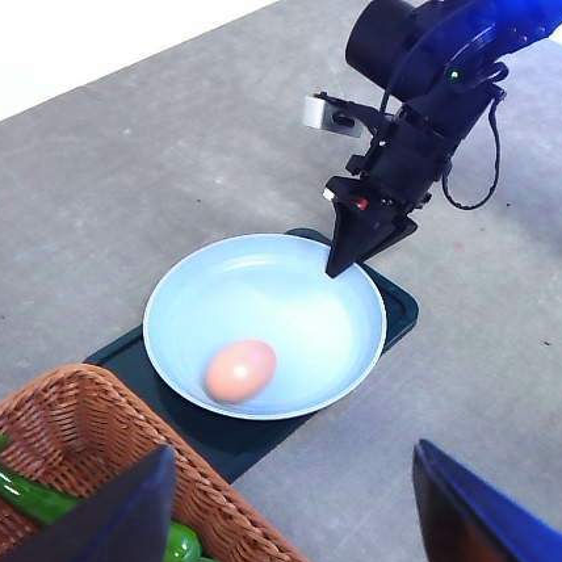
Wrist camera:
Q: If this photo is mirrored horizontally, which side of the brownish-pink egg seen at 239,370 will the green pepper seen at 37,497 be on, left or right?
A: right
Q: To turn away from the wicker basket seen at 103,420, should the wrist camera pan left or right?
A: right
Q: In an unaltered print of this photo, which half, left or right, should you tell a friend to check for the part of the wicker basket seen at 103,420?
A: left
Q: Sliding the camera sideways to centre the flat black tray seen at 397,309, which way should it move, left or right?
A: right
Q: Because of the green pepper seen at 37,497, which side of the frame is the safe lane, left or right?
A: right
